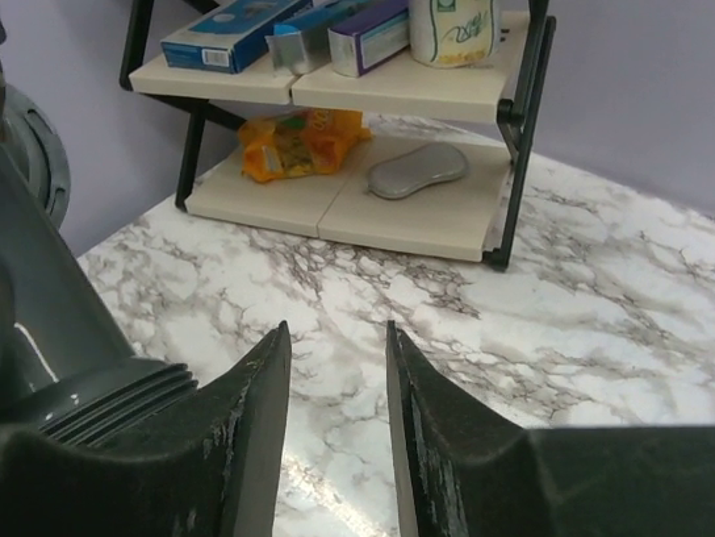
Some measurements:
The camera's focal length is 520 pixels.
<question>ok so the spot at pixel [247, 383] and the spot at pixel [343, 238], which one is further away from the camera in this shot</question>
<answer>the spot at pixel [343, 238]</answer>
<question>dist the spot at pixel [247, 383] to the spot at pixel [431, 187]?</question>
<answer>~680mm</answer>
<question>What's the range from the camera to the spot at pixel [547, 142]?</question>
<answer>~815mm</answer>
